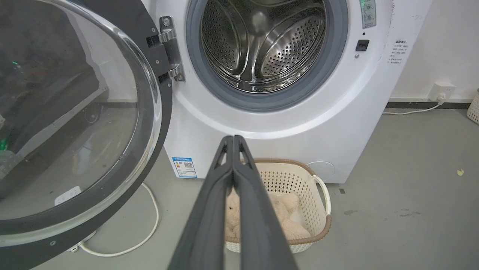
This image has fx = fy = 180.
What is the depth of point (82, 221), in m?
0.239
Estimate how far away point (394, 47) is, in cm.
35.3
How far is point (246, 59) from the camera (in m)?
0.757
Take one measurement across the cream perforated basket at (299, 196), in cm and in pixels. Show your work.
Real size ≈ 23.7 cm
Opposite edges: (284, 159), (318, 240)
Size in the image = sqrt((318 - 284)^2 + (240 - 159)^2) = 88 px
